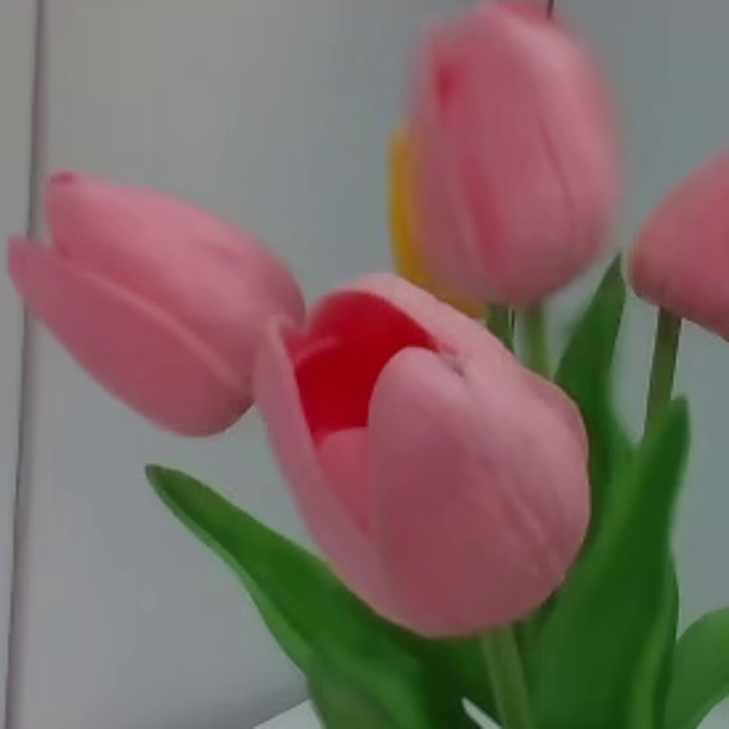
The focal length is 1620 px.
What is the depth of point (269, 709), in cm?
88.7
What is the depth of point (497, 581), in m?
0.181
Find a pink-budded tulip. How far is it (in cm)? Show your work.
Location: (157, 292)
Endpoints: (98, 378), (199, 210)
Apparent size = sqrt((199 - 98)^2 + (378 - 210)^2) = 196 px
Real size: about 3.0 cm
Distance = focal length * real size / apparent size = 1620 * 3.0 / 196 = 24.8 cm
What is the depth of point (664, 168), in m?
1.025
